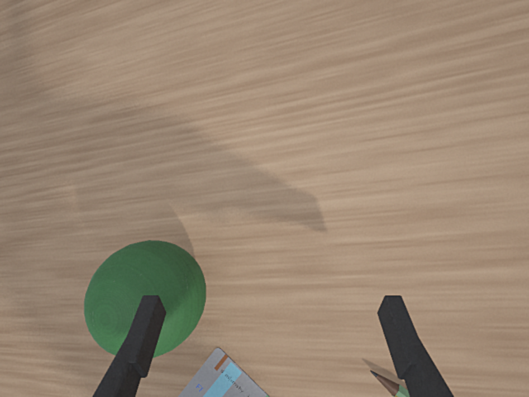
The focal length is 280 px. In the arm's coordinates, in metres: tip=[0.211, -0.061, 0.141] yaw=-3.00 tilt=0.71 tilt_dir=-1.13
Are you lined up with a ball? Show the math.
Ball: pixel (137, 279)
Going straight down, the gripper lands at: (289, 275)
Gap right in the picture ~ -0.066 m
Gap up in the picture ~ 0.009 m
Picture right, in the arm's axes = (cos(yaw), sin(yaw)) = (cos(-3.00), sin(-3.00)) = (-0.990, -0.141)
Picture up, in the arm's axes = (-sin(yaw), cos(yaw)) = (0.141, -0.990)
Move = gap right * picture right + gap up * picture up = -0.066 * (-0.990, -0.141) + 0.009 * (0.141, -0.990) = (0.067, 0.000) m
Goal = tip + move = (0.211, -0.061) + (0.067, 0.000) = (0.278, -0.061) m
Length of the move = sqrt(0.067**2 + 0.000**2) = 0.067 m
Lined up (within 0.02 m)? 0.067 >= 0.02, so no
